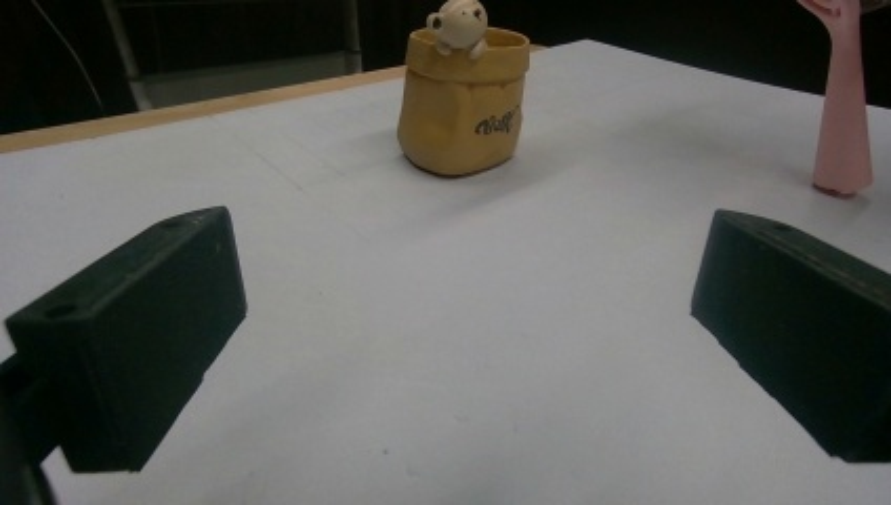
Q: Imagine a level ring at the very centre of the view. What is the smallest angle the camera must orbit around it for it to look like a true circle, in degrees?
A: 53
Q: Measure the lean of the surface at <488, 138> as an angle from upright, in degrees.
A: 1
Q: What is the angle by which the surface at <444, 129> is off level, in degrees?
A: 81
